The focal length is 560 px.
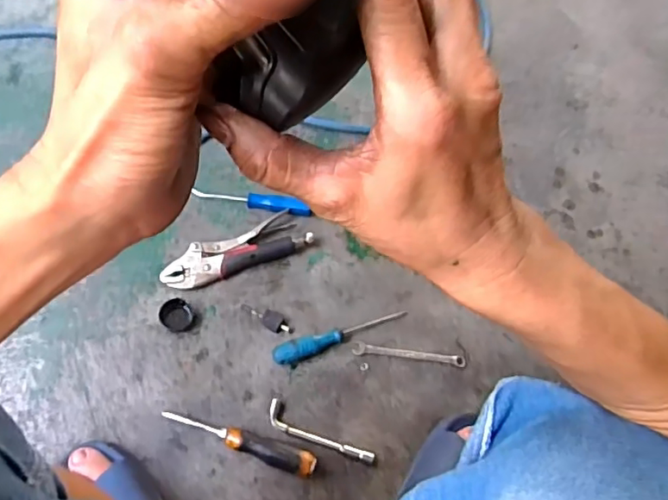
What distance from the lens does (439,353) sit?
797 millimetres

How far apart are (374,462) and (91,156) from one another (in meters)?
0.610

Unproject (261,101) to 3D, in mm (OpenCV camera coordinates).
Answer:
(-27, -56, 212)

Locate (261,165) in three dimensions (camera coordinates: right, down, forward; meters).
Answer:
(-0.028, -0.033, 0.220)

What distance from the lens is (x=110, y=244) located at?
0.217m

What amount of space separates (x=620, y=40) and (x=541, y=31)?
159mm

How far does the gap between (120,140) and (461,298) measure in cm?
15.7

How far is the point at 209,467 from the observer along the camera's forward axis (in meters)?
0.677

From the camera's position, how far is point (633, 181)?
3.165ft

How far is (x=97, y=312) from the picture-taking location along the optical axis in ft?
2.477

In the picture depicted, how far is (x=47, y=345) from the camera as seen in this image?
72.9 centimetres

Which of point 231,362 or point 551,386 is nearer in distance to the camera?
point 551,386

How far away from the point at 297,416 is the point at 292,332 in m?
0.113

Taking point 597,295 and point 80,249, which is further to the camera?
point 597,295

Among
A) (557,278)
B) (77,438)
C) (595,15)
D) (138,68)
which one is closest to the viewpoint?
(138,68)

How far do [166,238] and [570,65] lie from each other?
822mm

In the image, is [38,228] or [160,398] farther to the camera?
[160,398]

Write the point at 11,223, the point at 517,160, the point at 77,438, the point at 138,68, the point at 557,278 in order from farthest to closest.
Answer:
the point at 517,160 → the point at 77,438 → the point at 557,278 → the point at 11,223 → the point at 138,68

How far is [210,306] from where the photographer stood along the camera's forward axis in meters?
0.774

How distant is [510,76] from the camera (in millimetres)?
1019

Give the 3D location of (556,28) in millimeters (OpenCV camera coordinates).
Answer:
(428, -427, 1085)

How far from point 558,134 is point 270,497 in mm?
769

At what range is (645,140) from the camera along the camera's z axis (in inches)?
39.66
